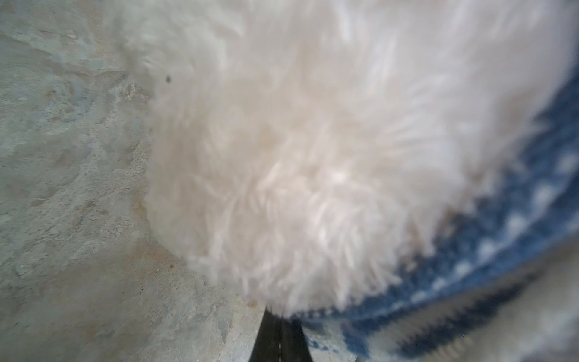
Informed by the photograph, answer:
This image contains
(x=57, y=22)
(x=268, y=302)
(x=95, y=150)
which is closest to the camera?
(x=268, y=302)

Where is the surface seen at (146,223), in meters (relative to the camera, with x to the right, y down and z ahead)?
(-0.139, 0.029, 0.213)

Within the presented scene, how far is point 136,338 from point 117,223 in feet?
0.33

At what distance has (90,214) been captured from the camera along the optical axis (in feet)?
0.63

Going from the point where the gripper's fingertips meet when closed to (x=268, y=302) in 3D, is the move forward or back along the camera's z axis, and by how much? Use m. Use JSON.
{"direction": "back", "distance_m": 0.038}

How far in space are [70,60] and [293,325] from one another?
377 mm

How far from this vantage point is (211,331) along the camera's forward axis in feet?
0.65

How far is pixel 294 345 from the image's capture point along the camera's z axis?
0.06 metres

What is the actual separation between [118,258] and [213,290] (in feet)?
0.31

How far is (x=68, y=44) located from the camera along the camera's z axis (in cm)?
26.0

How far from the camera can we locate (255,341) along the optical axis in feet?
0.21

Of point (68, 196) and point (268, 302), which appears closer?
point (268, 302)

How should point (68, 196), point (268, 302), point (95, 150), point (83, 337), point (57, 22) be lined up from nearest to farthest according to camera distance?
point (268, 302) → point (83, 337) → point (68, 196) → point (95, 150) → point (57, 22)

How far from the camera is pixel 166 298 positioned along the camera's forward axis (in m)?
0.19

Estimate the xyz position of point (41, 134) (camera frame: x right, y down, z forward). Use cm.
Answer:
(-23.7, -5.6, 20.1)

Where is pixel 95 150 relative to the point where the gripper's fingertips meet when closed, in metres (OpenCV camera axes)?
(-0.198, -0.094, 0.125)

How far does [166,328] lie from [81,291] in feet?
0.24

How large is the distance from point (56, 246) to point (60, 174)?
68 millimetres

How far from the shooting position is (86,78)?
0.824 feet

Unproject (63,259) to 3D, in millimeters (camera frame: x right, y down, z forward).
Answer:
(-181, 52, 169)

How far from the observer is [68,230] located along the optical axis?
179mm

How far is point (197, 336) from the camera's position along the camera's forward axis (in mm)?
191

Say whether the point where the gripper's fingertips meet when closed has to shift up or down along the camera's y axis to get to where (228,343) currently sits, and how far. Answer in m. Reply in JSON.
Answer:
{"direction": "down", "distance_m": 0.088}

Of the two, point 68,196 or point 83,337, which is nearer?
point 83,337

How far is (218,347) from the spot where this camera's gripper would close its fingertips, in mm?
146

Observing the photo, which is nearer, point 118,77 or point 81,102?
point 81,102

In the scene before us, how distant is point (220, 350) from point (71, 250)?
15.7 cm
